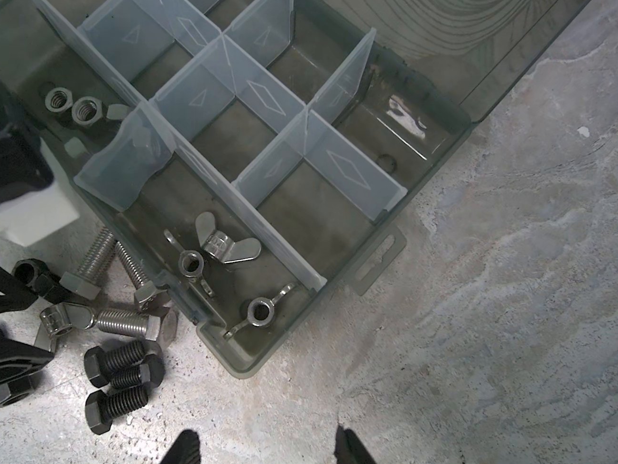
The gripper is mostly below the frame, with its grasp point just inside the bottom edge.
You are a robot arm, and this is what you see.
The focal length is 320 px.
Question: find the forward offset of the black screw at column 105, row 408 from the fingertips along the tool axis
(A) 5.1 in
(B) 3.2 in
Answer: (B) 3.2 in

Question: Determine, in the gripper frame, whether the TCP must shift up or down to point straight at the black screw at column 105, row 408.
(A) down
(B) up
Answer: (A) down

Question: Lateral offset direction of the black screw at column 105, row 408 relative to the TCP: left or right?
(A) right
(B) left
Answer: (B) left

